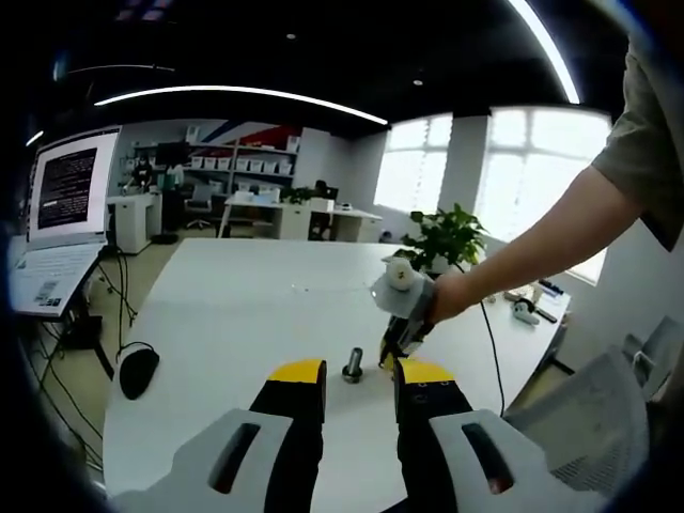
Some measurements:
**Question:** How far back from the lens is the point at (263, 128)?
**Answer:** 470.1 cm

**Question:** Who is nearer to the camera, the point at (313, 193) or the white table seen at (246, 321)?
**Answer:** the white table seen at (246, 321)

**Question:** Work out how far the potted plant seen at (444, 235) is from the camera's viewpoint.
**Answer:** 101.5 cm

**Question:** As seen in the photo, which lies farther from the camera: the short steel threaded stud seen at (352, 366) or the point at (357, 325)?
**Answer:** the point at (357, 325)

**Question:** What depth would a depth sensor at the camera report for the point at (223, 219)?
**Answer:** 312.9 cm

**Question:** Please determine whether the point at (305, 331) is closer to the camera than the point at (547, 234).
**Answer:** no

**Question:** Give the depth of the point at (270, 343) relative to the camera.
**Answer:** 41.2 cm

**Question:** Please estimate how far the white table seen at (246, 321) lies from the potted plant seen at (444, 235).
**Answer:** 90.4 cm

